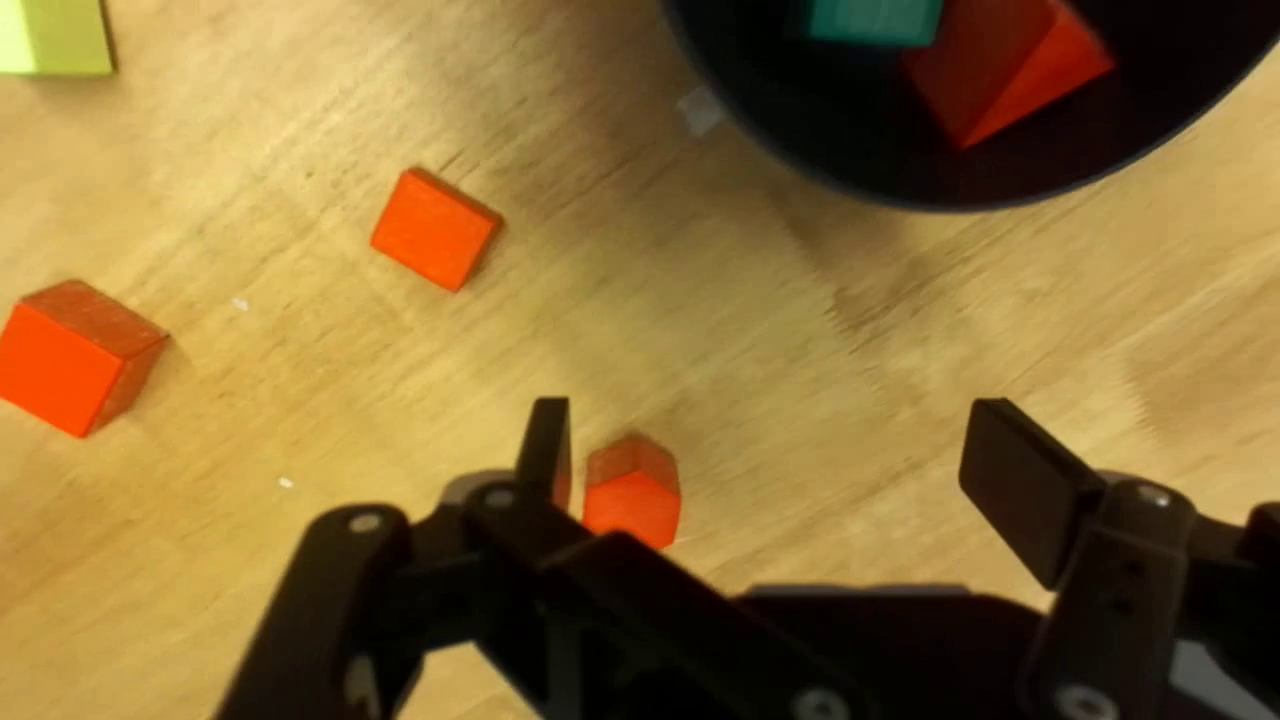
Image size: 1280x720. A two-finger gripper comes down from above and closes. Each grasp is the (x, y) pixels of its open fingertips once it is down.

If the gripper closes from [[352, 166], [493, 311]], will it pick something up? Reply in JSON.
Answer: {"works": true}

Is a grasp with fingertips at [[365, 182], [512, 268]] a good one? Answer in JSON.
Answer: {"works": true}

